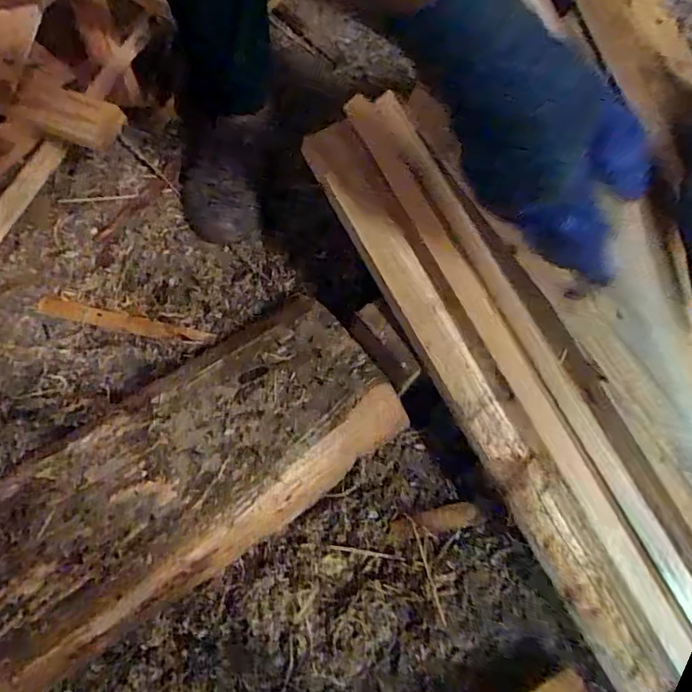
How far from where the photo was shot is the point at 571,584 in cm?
38.6

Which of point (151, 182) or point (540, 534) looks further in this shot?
point (151, 182)

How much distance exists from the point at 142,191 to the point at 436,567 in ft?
1.58

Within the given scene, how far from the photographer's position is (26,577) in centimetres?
34.6

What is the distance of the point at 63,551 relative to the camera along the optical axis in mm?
355

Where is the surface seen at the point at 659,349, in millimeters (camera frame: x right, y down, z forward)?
(200, 2, 331)

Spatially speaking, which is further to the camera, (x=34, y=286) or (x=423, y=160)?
(x=34, y=286)

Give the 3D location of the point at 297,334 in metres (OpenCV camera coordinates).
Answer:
(-0.043, -0.010, 0.440)

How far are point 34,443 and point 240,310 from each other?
214mm

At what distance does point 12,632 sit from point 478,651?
0.33 m

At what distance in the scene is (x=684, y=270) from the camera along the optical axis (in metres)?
0.31

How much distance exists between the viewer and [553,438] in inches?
14.96

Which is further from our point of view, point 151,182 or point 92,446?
point 151,182

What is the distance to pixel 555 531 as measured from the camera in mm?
387

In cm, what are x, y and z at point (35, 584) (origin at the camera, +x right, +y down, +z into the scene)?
(-21.4, 16.4, 34.4)

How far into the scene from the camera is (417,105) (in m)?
0.40

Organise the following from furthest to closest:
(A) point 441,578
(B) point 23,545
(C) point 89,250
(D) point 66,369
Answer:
(C) point 89,250, (D) point 66,369, (A) point 441,578, (B) point 23,545

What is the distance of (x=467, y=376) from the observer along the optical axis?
0.40m

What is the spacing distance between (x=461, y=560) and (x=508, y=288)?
0.22 metres

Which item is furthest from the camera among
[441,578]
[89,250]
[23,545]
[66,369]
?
[89,250]

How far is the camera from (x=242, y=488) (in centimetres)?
38.1

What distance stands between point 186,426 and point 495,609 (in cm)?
27.9

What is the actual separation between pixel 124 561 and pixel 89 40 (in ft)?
1.95
